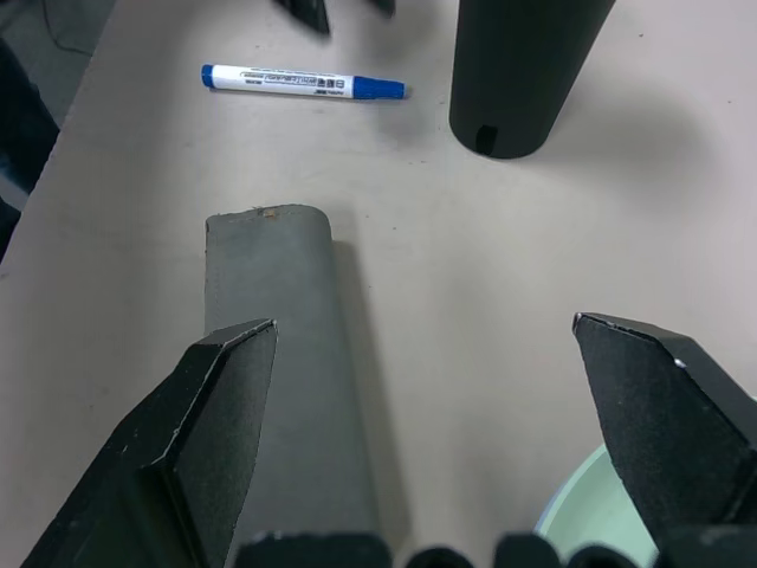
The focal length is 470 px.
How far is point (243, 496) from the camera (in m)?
0.080
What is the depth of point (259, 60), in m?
0.247
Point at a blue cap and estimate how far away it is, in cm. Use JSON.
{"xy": [367, 88], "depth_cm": 23.0}
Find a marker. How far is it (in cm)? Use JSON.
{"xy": [258, 79], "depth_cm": 23.2}
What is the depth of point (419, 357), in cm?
17.2
